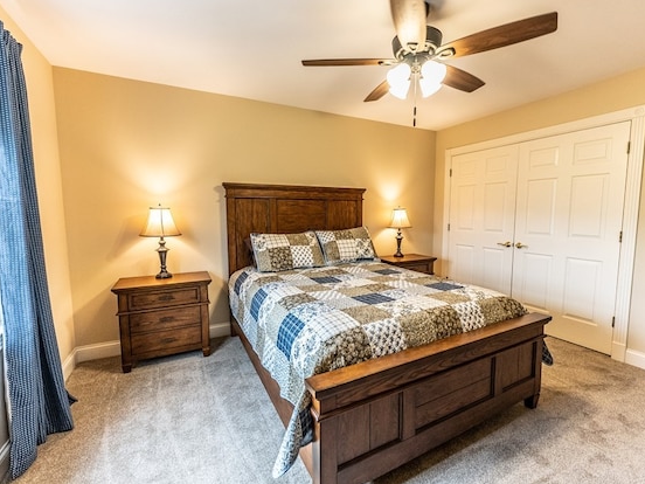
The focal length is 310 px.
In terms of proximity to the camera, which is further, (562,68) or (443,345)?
(562,68)

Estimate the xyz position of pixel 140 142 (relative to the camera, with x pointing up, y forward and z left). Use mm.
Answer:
(916, 2887, 1658)

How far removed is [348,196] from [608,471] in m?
3.03

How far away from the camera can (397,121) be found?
13.0ft

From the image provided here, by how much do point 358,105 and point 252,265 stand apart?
2089 mm

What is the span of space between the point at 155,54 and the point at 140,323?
211 centimetres

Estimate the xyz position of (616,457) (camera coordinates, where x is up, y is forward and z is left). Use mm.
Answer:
(-1145, 1580, -1563)

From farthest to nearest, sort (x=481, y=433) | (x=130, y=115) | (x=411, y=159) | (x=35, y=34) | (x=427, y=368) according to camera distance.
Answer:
(x=411, y=159) → (x=130, y=115) → (x=35, y=34) → (x=481, y=433) → (x=427, y=368)

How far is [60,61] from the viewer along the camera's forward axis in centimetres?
253

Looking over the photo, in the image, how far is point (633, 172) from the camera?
8.12 feet

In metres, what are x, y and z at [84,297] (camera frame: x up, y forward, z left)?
(-0.49, 2.80, 2.09)

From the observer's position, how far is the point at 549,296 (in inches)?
123

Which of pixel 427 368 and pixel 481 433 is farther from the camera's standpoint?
pixel 481 433

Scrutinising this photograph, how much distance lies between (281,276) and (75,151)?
204 cm

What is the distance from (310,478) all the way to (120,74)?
3357mm

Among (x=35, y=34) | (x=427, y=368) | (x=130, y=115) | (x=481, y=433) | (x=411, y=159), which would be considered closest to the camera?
(x=427, y=368)

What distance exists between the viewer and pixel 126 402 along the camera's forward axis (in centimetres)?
217

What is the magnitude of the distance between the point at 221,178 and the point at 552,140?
3.39 m

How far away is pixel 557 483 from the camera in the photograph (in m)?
1.44

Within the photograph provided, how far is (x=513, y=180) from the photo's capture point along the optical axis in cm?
340

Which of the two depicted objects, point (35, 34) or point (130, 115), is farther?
point (130, 115)

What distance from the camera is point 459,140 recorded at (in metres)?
4.05

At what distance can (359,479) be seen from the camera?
4.50 ft
